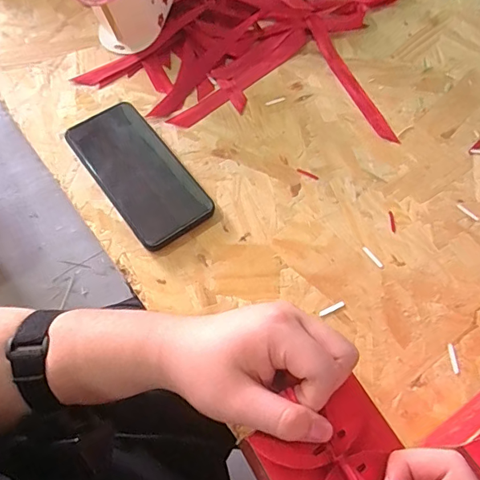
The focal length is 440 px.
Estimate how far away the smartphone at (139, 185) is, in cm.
43.6
